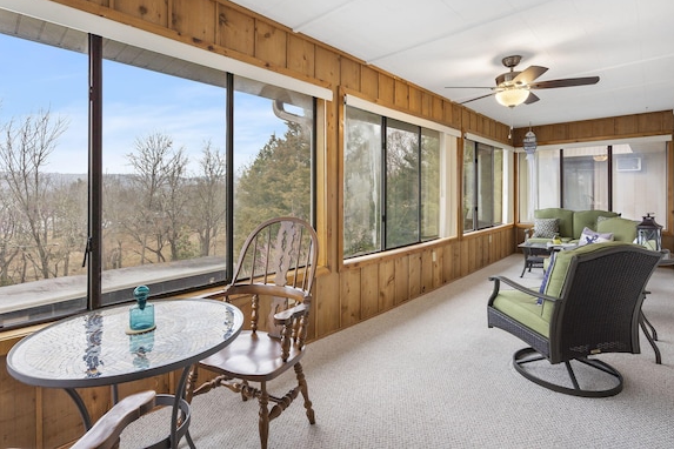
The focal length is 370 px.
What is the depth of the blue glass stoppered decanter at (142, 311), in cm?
157.9
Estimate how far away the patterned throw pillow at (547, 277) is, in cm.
246.0
